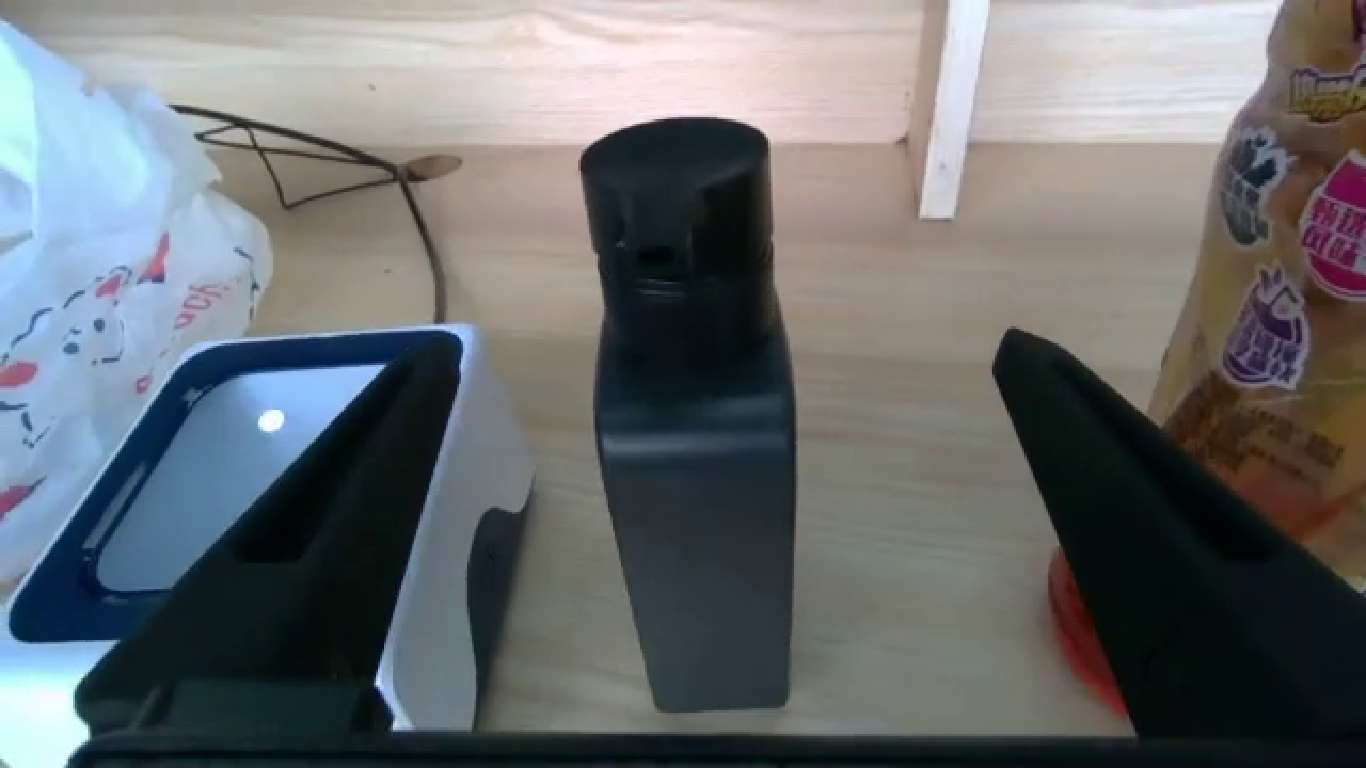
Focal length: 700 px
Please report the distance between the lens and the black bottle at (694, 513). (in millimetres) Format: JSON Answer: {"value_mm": 128}
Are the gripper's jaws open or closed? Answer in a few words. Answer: Open
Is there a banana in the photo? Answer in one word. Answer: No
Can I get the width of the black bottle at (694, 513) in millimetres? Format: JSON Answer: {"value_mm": 34}
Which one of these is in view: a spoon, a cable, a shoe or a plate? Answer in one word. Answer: Cable
